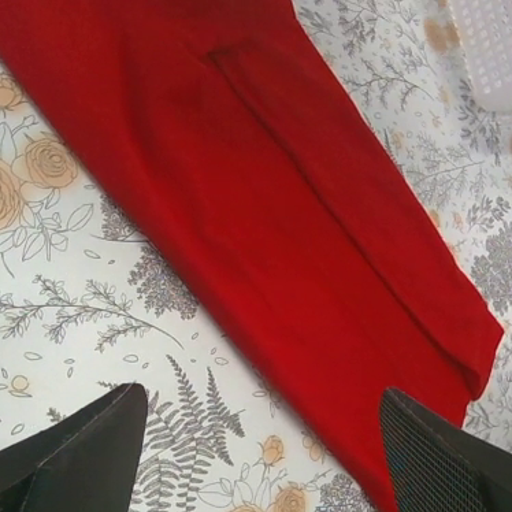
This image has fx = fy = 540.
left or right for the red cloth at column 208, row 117 Left
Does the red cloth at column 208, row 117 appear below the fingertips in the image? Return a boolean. False
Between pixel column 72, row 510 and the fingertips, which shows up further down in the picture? Pixel column 72, row 510
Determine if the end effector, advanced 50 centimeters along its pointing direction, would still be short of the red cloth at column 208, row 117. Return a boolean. False
